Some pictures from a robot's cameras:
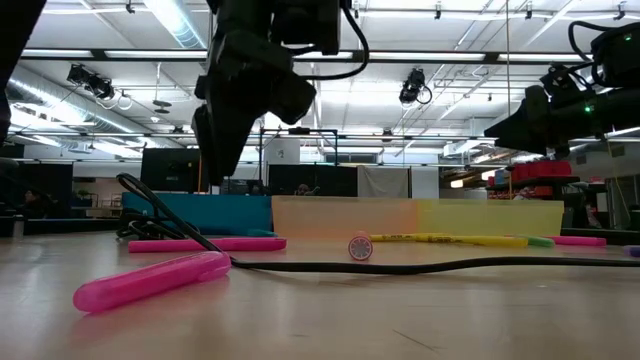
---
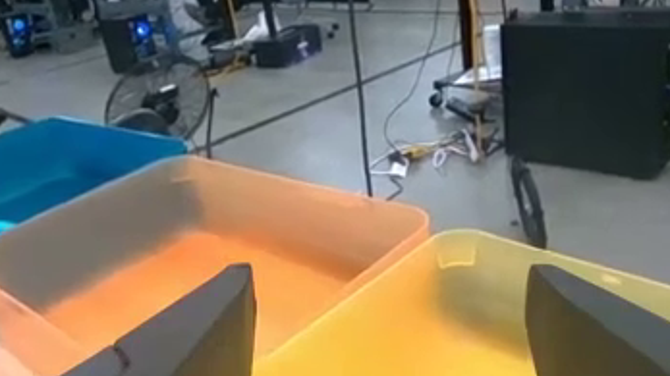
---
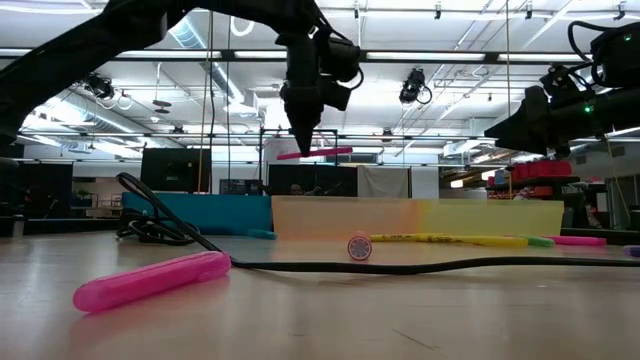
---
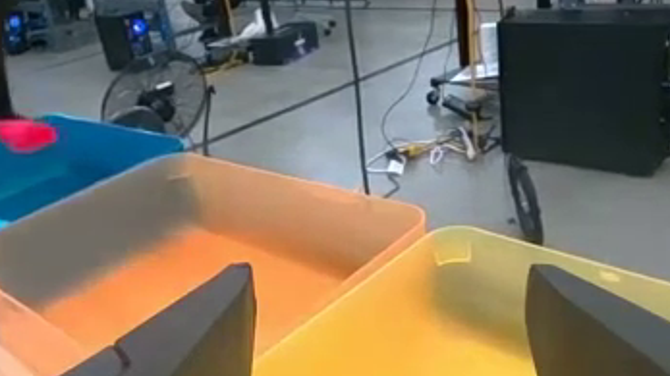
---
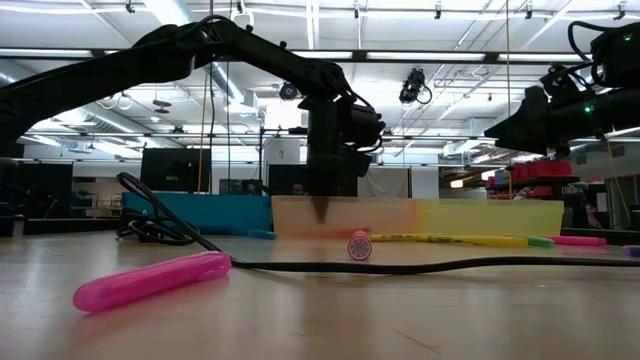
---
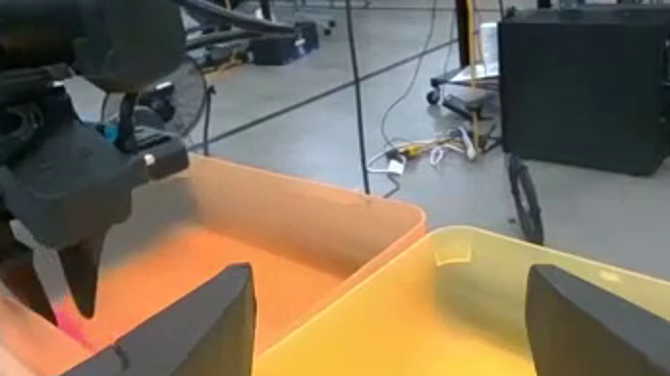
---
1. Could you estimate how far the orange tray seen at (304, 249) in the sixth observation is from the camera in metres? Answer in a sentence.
I'd estimate 0.43 m.
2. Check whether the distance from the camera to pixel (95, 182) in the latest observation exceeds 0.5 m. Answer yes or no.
no
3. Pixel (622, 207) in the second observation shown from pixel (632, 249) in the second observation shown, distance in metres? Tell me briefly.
Close to 0.30 m.
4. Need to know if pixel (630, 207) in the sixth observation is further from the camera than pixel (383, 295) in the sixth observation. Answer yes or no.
yes
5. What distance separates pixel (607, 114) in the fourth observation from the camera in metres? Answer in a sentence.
Pixel (607, 114) in the fourth observation sits about 2.28 m away.
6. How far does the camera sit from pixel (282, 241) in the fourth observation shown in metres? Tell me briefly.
About 0.45 m from the camera.
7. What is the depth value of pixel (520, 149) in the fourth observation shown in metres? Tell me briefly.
Estimated at 2.54 m.
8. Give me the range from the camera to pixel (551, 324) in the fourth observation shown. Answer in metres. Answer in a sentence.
I'd say 0.10 m.
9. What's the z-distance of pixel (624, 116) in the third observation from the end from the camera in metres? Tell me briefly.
Roughly 2.25 m from the viewpoint.
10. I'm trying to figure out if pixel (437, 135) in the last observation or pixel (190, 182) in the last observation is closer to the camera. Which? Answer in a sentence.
Pixel (190, 182) in the last observation is in front.
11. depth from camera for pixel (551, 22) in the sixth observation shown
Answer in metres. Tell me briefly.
Roughly 2.28 m from the viewpoint.
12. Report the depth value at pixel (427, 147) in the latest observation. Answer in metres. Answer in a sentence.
Its depth is about 2.85 m.
